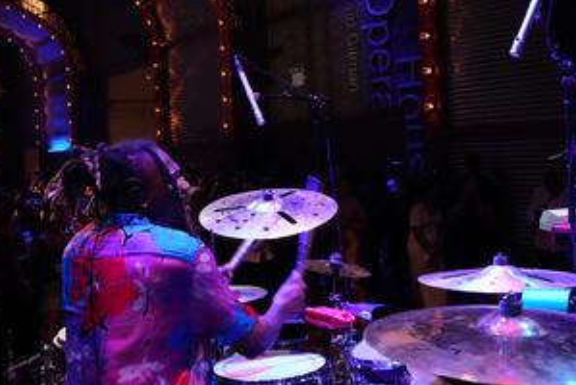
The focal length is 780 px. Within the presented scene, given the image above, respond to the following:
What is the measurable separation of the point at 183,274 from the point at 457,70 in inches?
262

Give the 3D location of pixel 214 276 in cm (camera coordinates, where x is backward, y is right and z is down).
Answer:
(-253, -23, 27)

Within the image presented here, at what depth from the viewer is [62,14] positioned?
17141mm

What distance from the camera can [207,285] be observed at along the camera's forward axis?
8.21ft

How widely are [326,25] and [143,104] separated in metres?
7.00

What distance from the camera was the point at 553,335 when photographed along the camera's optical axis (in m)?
2.54

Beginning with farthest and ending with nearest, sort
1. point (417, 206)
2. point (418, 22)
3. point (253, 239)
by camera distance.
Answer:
1. point (418, 22)
2. point (417, 206)
3. point (253, 239)

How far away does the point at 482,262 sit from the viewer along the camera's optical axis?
23.8ft

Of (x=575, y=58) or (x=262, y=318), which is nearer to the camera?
(x=262, y=318)

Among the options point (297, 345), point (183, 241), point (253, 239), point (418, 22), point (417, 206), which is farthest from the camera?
point (418, 22)

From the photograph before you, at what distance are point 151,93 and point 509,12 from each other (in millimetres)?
9874

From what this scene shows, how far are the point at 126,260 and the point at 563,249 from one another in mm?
4418

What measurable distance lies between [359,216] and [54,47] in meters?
12.5

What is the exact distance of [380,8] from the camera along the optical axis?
9.57 m

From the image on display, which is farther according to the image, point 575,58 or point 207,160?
point 207,160

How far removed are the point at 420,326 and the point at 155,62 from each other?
11795 millimetres

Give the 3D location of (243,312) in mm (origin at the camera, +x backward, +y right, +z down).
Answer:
(-2561, -143, 387)

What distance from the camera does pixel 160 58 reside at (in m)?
13.8

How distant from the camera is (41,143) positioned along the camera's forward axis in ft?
62.9

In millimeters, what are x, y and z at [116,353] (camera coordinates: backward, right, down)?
(-2434, -523, 490)

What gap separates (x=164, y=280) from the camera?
96.4 inches

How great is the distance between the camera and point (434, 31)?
28.2ft

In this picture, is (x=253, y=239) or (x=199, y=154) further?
(x=199, y=154)
